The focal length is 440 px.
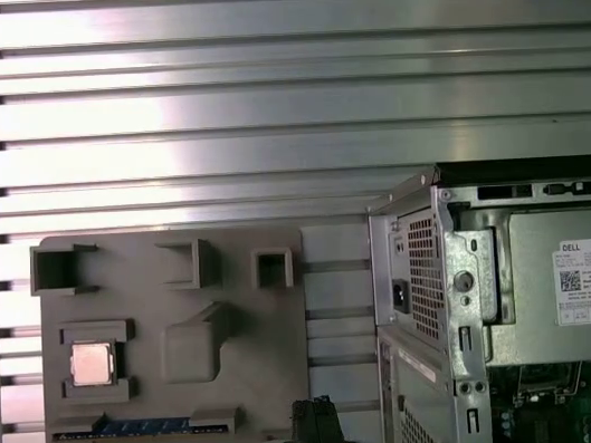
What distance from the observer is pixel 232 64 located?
38.9 cm

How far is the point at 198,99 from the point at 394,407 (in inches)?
11.62

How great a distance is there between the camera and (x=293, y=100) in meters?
0.388

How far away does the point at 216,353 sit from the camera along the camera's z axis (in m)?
0.229

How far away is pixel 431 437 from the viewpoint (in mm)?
234

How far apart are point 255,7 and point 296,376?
1.051ft

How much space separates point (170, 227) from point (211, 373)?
0.179m

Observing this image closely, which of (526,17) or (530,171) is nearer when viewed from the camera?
(530,171)

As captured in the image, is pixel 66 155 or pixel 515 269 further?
pixel 66 155

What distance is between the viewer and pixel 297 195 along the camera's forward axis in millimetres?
381

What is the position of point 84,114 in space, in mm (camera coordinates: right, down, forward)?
(-182, -92, 381)

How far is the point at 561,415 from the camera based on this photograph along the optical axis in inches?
13.94

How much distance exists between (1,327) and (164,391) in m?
0.150

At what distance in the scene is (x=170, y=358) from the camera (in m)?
0.223

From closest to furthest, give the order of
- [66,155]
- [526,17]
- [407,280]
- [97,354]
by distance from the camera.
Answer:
[407,280]
[97,354]
[66,155]
[526,17]

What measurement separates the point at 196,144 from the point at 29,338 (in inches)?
8.55

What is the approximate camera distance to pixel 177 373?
0.223 meters

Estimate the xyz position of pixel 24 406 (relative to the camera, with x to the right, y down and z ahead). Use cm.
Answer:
(-22.9, 15.6, 35.7)

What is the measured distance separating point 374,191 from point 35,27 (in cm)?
32.7

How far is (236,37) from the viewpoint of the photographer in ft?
1.283

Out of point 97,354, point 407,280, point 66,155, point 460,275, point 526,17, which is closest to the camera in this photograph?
point 460,275

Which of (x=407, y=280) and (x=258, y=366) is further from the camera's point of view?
(x=258, y=366)

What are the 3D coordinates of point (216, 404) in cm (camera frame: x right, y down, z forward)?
(-6.6, 15.2, 35.7)
